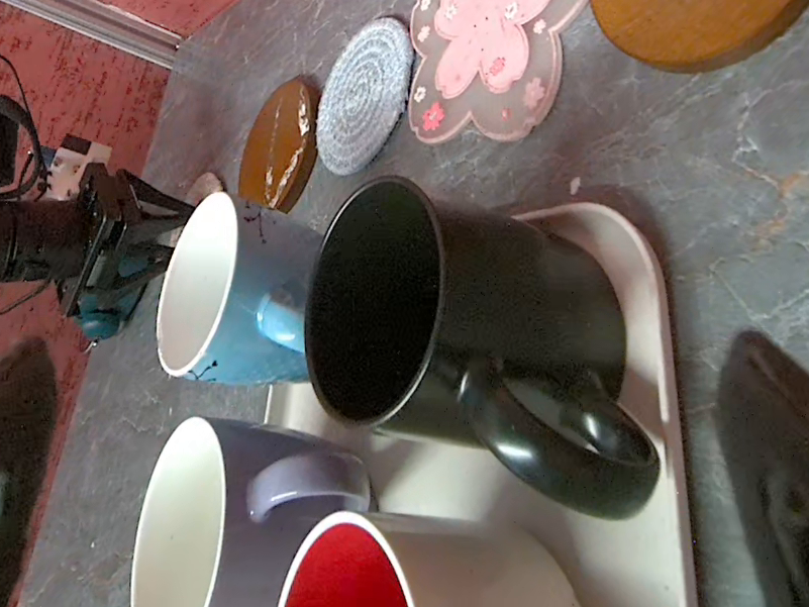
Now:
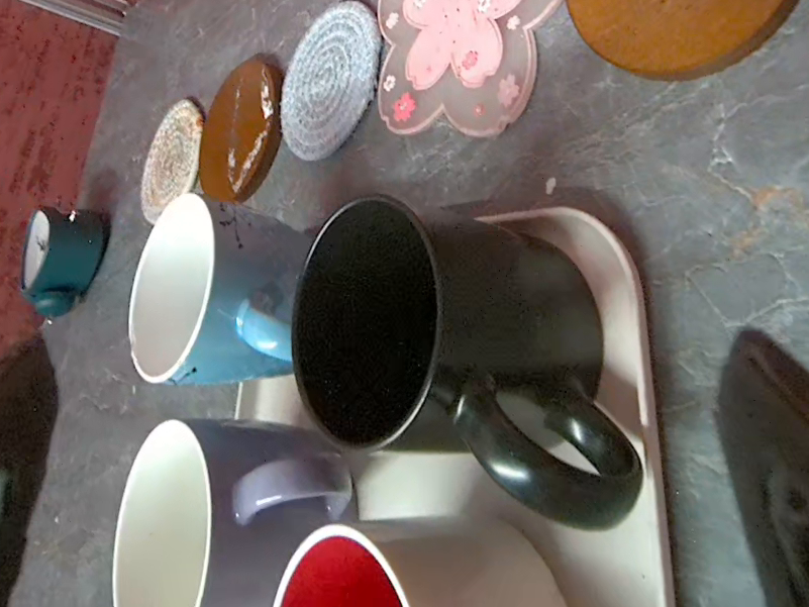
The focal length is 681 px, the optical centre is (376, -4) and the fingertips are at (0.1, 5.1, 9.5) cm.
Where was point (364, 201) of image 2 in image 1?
[376, 184]
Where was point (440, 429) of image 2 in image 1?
[446, 410]
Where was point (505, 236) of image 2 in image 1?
[526, 231]
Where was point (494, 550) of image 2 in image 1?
[511, 558]
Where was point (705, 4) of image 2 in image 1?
out of view
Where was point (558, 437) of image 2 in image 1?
[572, 430]
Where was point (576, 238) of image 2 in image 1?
[598, 235]
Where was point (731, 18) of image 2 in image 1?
[753, 3]
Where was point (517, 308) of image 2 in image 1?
[534, 300]
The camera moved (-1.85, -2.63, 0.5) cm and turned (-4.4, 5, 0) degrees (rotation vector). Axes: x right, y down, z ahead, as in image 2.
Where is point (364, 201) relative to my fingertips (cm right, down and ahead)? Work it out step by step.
Same point in image 1: (376, 184)
Lens distortion: small
Corrected for the turn = (376, 184) rotated by (4.4, -5, 0) degrees = (317, 129)
Parallax in y = 129 - 201 = -72 px
Pixels from centre = 129 - (-4) = 133 px
Depth = (focal length × move down - pixels from centre × move ahead) / parallax = (681 × (-2.63) - 133 × 0.5) / (-72) = (-1791.03 - 66.5) / (-72) = -1857.53 / (-72) = 25.8 cm
Right of the camera ≈ -0.5 cm
Down from the camera ≈ 7.3 cm
From the fingertips = (right, down, depth) - fingertips = (-0.5, 7.3, 25.8) - (0.1, 5.1, 9.5) = (-0.6, 2.2, 16.3) cm
Between the fingers? no
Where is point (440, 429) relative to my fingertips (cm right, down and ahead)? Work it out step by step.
Same point in image 1: (446, 410)
Lens distortion: small
Corrected for the turn = (446, 410) rotated by (4.4, -5, 0) degrees = (385, 340)
Parallax in y = 340 - 429 = -89 px
Pixels from centre = 340 - (-4) = 344 px
Depth = (focal length × move down - pixels from centre × move ahead) / parallax = (681 × (-2.63) - 344 × 0.5) / (-89) = (-1791.03 - 172) / (-89) = -1963.03 / (-89) = 22.1 cm
Right of the camera ≈ 2.1 cm
Down from the camera ≈ 13.2 cm
From the fingertips = (right, down, depth) - fingertips = (2.1, 13.2, 22.1) - (0.1, 5.1, 9.5) = (2.0, 8.1, 12.6) cm
Between the fingers? no
